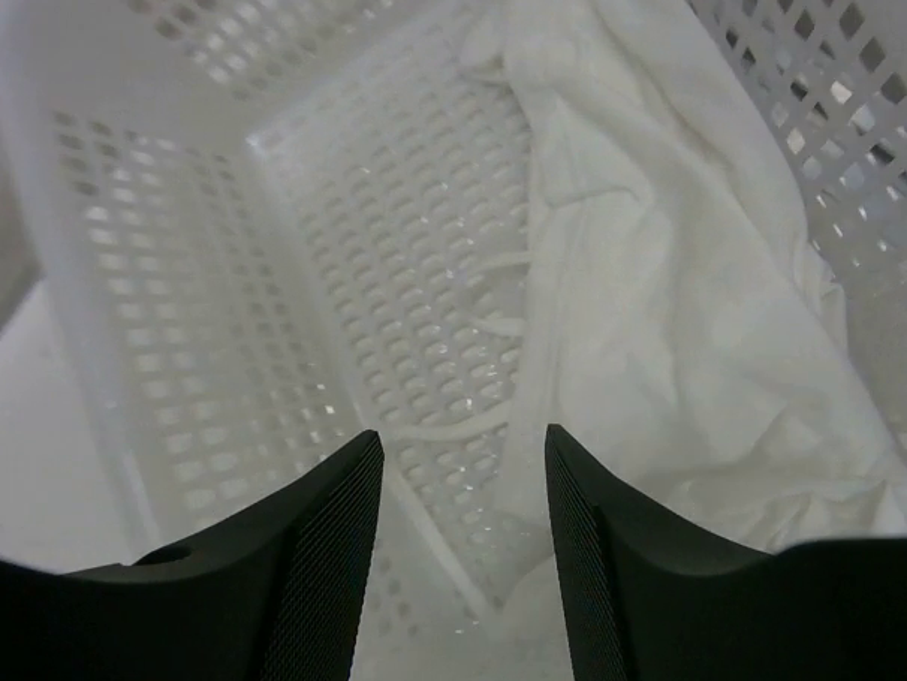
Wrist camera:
Prompt: Which direction, left or right, aligns the end effector with the clothes at pixel (681, 285)?
Response: right

Prompt: Lateral shift needed to align the end effector with the white lattice basket at pixel (180, 315)? Use centimetres.
Response: 10.9 cm to the left

Prompt: Would the hand remain short of the clothes at pixel (681, 285) following a 20 cm forward move along its axis?
Response: no

